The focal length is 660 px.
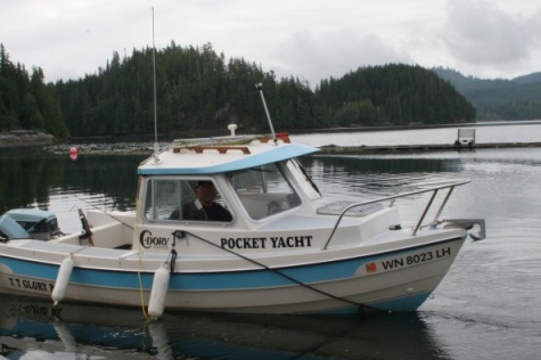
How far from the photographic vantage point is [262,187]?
11994 mm

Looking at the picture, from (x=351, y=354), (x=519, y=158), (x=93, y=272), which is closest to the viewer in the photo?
(x=351, y=354)

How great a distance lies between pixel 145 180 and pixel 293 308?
11.4 ft

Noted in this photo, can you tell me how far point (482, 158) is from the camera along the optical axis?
50.3 metres

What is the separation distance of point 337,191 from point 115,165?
1130 inches

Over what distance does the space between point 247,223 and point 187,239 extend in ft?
3.83

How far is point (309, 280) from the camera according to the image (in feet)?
34.8

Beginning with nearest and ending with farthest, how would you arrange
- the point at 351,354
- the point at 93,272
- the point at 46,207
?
the point at 351,354, the point at 93,272, the point at 46,207

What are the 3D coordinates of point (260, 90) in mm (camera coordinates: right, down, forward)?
(-211, -1815, 13359)

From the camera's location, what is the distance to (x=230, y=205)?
11154 millimetres

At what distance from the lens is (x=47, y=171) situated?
160ft

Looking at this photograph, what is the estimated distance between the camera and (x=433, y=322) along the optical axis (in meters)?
10.8

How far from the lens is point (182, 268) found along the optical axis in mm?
10999

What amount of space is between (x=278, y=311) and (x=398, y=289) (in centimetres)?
203

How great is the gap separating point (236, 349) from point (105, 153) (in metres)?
69.7

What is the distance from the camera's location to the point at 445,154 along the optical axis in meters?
57.1

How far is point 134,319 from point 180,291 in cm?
110

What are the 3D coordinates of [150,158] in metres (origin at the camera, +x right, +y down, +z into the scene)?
(-2.23, -0.39, 12.16)

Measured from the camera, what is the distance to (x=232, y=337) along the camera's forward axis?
34.4 feet

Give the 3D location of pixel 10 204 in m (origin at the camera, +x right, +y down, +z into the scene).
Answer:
(-11.26, 1.06, 27.90)

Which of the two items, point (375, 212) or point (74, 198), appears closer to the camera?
point (375, 212)

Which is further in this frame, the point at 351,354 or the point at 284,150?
the point at 284,150

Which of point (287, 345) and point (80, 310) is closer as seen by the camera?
point (287, 345)
